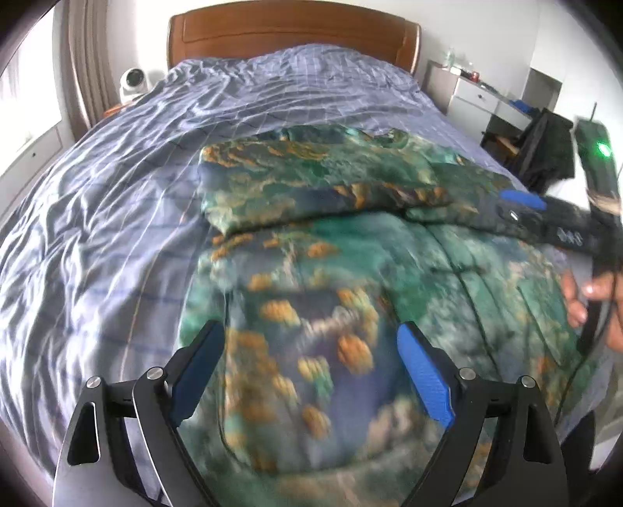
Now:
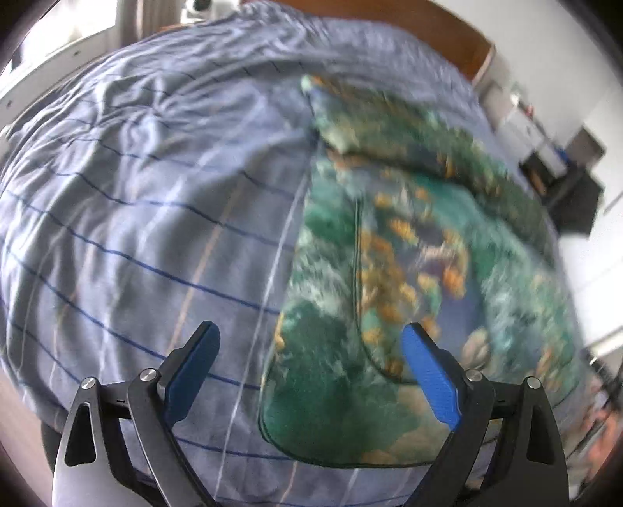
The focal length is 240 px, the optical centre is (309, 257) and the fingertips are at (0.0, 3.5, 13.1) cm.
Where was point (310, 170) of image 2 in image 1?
[196, 267]
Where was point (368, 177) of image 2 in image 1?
[245, 259]
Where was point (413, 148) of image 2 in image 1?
[307, 195]
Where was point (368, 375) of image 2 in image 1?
[236, 473]
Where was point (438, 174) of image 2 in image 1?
[345, 211]
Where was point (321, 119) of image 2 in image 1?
[203, 204]
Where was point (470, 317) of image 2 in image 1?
[383, 387]
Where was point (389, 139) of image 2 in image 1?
[272, 198]
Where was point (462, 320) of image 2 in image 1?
[369, 397]
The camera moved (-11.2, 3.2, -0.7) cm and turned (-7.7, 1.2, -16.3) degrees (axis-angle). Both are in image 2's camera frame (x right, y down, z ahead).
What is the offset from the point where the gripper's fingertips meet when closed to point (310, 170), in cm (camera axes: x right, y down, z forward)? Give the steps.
Same point in image 1: (196, 267)
Lens distortion: too large to triangulate
Estimated depth ≈ 22.2 cm
Right of the camera ≈ 0.1 cm
Down from the camera ≈ -8.4 cm
From the fingertips = (right, down, depth) - fingertips = (0.1, -8.4, 22.2) - (0.0, 3.5, 13.1) = (0.1, -11.9, 9.1) cm
Between the fingers? no
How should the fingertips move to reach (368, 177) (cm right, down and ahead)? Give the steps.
Same point in image 1: (245, 259)
Lens distortion: small
Corrected for the turn = (245, 259) rotated by (7.7, -1.2, 16.3) degrees = (245, 208)
Shift in x = 245 - 368 = -123 px
Pixels from centre = 245 - 309 = -64 px
Depth = (focal length * move right - pixels from centre * move ahead) / shift = (240 * (-11.2) - (-64) * (-0.7)) / (-123) = (-2688 - 44.8) / (-123) = -2732.8 / (-123) = 22.2 cm
Right of the camera ≈ 5.9 cm
Down from the camera ≈ -7.8 cm
From the fingertips = (right, down, depth) - fingertips = (5.9, -7.8, 22.2) - (0.0, 3.5, 13.1) = (5.9, -11.3, 9.1) cm
Between the fingers? no
